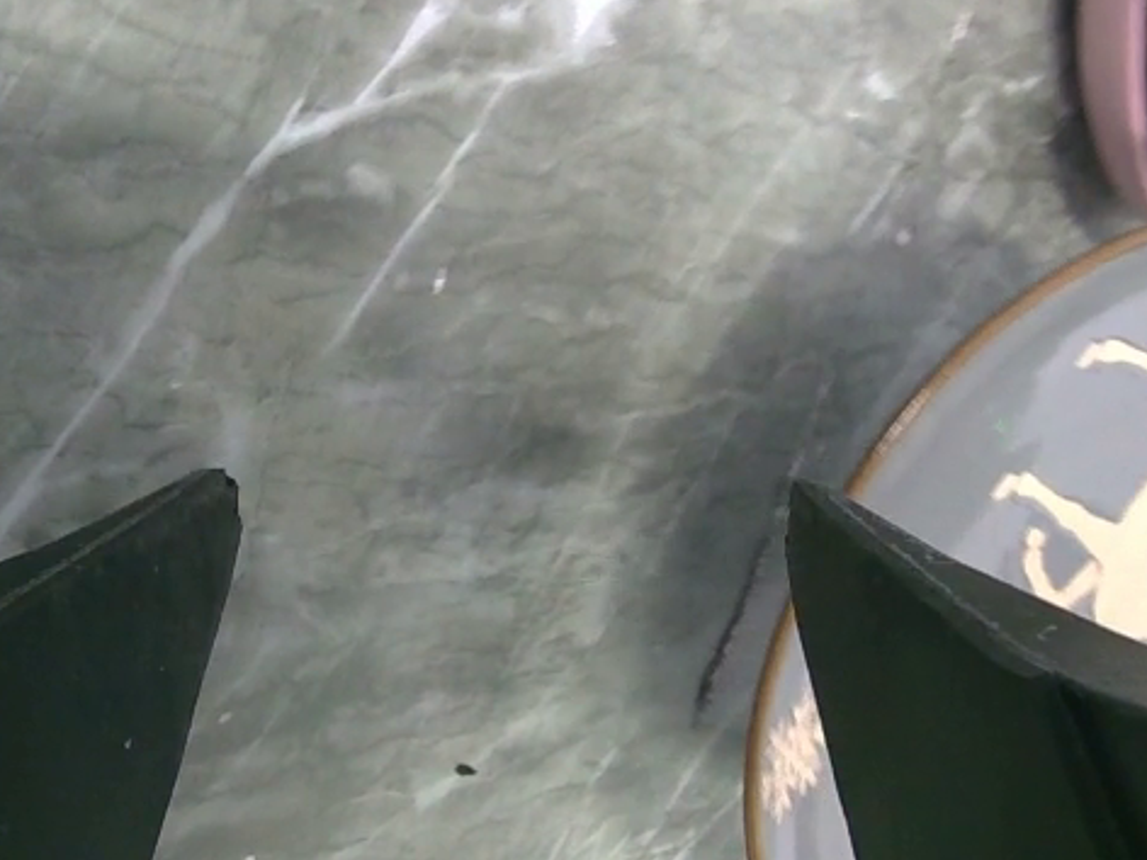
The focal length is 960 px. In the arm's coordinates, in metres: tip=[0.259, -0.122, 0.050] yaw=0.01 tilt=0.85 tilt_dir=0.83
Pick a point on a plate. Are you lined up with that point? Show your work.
Plate: pixel (1116, 450)
Going straight down, the gripper lands at: (387, 426)
Error right in the picture ≈ 0.136 m
Error up in the picture ≈ -0.012 m
Picture right, in the arm's axes = (cos(yaw), sin(yaw)) = (cos(0.01), sin(0.01)) = (1.000, 0.010)
Picture up, in the arm's axes = (-sin(yaw), cos(yaw)) = (-0.010, 1.000)
Move = error right × picture right + error up × picture up = 0.136 × (1.000, 0.010) + (-0.012) × (-0.010, 1.000) = (0.136, -0.011) m
New position = tip + move = (0.259, -0.122) + (0.136, -0.011) = (0.395, -0.133) m
Length of the move = √(0.136² + (-0.011)²) = 0.136 m
Lined up (within 0.02 m)? 0.136 ≥ 0.02, so no
